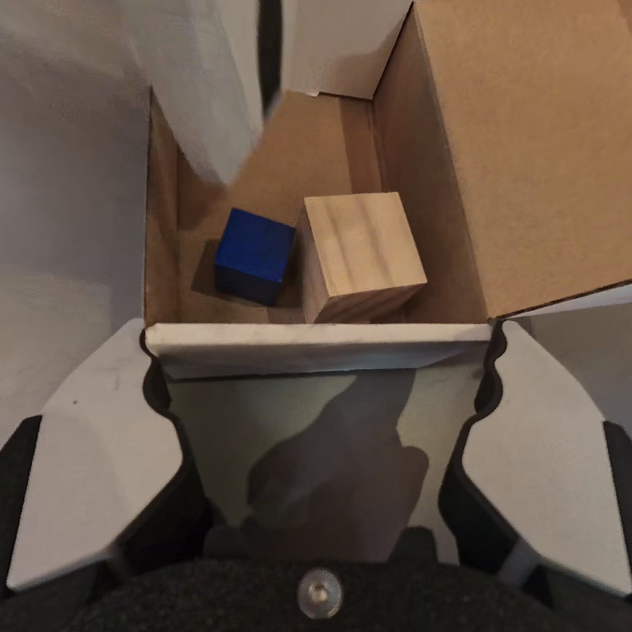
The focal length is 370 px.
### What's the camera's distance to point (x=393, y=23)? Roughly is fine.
Approx. 0.18 m

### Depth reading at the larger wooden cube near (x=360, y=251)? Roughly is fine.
Approx. 0.13 m

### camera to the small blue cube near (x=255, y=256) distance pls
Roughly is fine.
Approx. 0.14 m

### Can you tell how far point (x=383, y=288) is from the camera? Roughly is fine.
Approx. 0.13 m

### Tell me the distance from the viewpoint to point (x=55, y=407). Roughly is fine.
Approx. 0.08 m

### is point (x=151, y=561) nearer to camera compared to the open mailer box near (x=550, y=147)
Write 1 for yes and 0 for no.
1

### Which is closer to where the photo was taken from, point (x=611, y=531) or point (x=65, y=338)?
Point (x=611, y=531)

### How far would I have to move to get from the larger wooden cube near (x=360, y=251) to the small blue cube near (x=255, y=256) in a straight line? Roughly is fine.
Approx. 0.04 m

